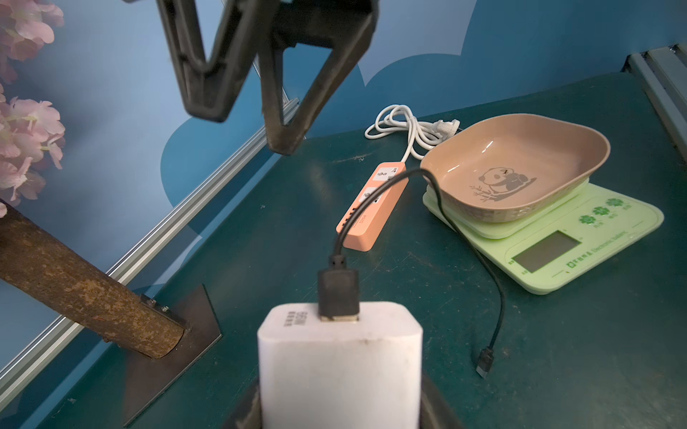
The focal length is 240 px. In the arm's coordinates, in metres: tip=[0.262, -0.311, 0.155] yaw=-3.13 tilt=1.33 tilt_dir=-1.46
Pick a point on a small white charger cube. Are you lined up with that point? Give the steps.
Small white charger cube: at (340, 371)
Spot straight below the gripper: (339, 369)
Error right in the picture ≈ 0.012 m
Error up in the picture ≈ -0.013 m
Picture right, in the arm's axes = (cos(yaw), sin(yaw)) = (cos(-3.13), sin(-3.13)) = (-1.000, -0.012)
Picture up, in the arm's axes = (-sin(yaw), cos(yaw)) = (0.012, -1.000)
Move = error right × picture right + error up × picture up = 0.012 × (-1.000, -0.012) + (-0.013) × (0.012, -1.000) = (-0.012, 0.013) m
Target = tip + move = (0.262, -0.311) + (-0.012, 0.013) = (0.250, -0.298) m
Distance to move = √((-0.012)² + 0.013²) = 0.018 m
Lined up (within 0.02 m)? 0.018 < 0.02, so yes
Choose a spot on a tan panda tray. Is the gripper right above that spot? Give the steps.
Tan panda tray: at (519, 159)
Spot straight below the gripper: (339, 369)
Error right in the picture ≈ 0.184 m
Error up in the picture ≈ 0.222 m
Picture right, in the arm's axes = (cos(yaw), sin(yaw)) = (cos(-3.13), sin(-3.13)) = (-1.000, -0.012)
Picture up, in the arm's axes = (-sin(yaw), cos(yaw)) = (0.012, -1.000)
Move = error right × picture right + error up × picture up = 0.184 × (-1.000, -0.012) + 0.222 × (0.012, -1.000) = (-0.181, -0.224) m
Target = tip + move = (0.262, -0.311) + (-0.181, -0.224) = (0.081, -0.535) m
Distance to move = √((-0.181)² + (-0.224)²) = 0.288 m
Lined up (within 0.02 m)? 0.288 ≥ 0.02, so no
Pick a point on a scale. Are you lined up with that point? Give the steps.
Scale: at (549, 246)
Spot straight below the gripper: (339, 369)
Error right in the picture ≈ 0.160 m
Error up in the picture ≈ 0.120 m
Picture right, in the arm's axes = (cos(yaw), sin(yaw)) = (cos(-3.13), sin(-3.13)) = (-1.000, -0.012)
Picture up, in the arm's axes = (-sin(yaw), cos(yaw)) = (0.012, -1.000)
Move = error right × picture right + error up × picture up = 0.160 × (-1.000, -0.012) + 0.120 × (0.012, -1.000) = (-0.159, -0.122) m
Target = tip + move = (0.262, -0.311) + (-0.159, -0.122) = (0.103, -0.433) m
Distance to move = √((-0.159)² + (-0.122)²) = 0.200 m
Lined up (within 0.02 m)? 0.200 ≥ 0.02, so no
